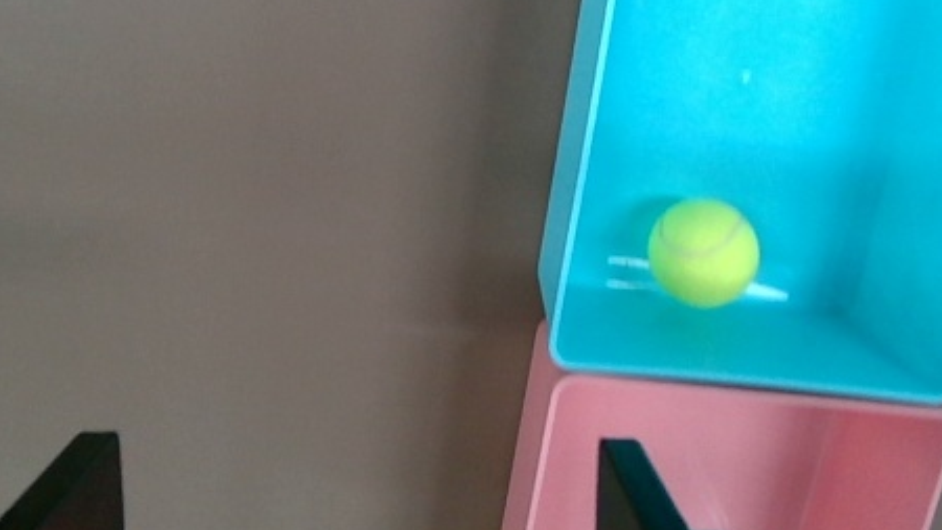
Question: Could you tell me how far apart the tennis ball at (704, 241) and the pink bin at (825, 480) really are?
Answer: 23.0 cm.

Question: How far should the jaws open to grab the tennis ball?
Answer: 6.3 cm.

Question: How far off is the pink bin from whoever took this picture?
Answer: 56.7 cm.

